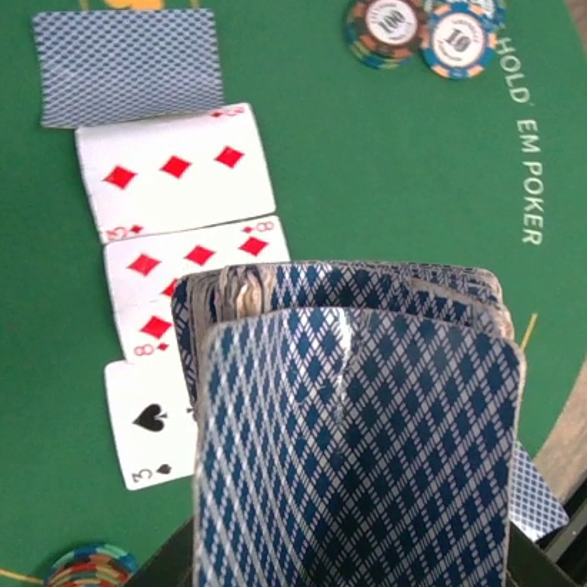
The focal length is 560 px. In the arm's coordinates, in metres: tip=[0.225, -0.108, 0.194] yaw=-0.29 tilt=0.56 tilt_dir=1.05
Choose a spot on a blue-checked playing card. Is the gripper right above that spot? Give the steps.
Blue-checked playing card: pixel (357, 427)
Going straight down, the gripper lands at: (294, 427)
Gap right in the picture ≈ -0.001 m
Gap up in the picture ≈ 0.017 m
Picture right, in the arm's axes = (cos(yaw), sin(yaw)) = (cos(-0.29), sin(-0.29)) = (0.958, -0.286)
Picture up, in the arm's axes = (-sin(yaw), cos(yaw)) = (0.286, 0.958)
Move = gap right × picture right + gap up × picture up = -0.001 × (0.958, -0.286) + 0.017 × (0.286, 0.958) = (0.004, 0.017) m
New position = tip + move = (0.225, -0.108) + (0.004, 0.017) = (0.229, -0.091) m
Length of the move = √(0.004² + 0.017²) = 0.017 m
Lined up (within 0.02 m)? 0.017 < 0.02, so yes
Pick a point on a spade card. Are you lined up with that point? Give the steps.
Spade card: pixel (154, 430)
Going straight down, the gripper lands at: (294, 427)
Gap right in the picture ≈ -0.066 m
Gap up in the picture ≈ 0.000 m
Picture right, in the arm's axes = (cos(yaw), sin(yaw)) = (cos(-0.29), sin(-0.29)) = (0.958, -0.286)
Picture up, in the arm's axes = (-sin(yaw), cos(yaw)) = (0.286, 0.958)
Move = gap right × picture right + gap up × picture up = -0.066 × (0.958, -0.286) + 0.000 × (0.286, 0.958) = (-0.063, 0.019) m
New position = tip + move = (0.225, -0.108) + (-0.063, 0.019) = (0.162, -0.089) m
Length of the move = √((-0.063)² + 0.019²) = 0.066 m
Lined up (within 0.02 m)? 0.066 ≥ 0.02, so no
